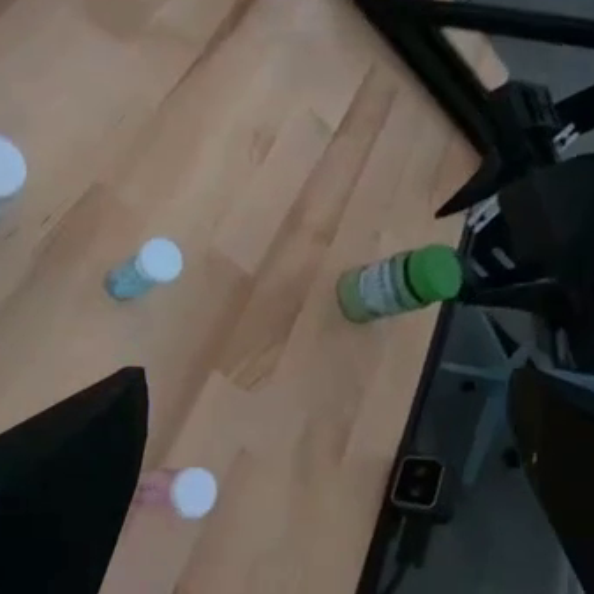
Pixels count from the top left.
If a robot asked for the item further left, in the camera's view, chose wrongly, which did it take, the green bottle at (392, 288) or the white cap at (196, 485)?
the green bottle
From the camera's view, to sweep the green bottle at (392, 288) away from the gripper, do you sweep to the right?
yes
When a scanner sweeps this picture from top to bottom, does it reach the white cap at (196, 485) later than the green bottle at (392, 288)?
yes
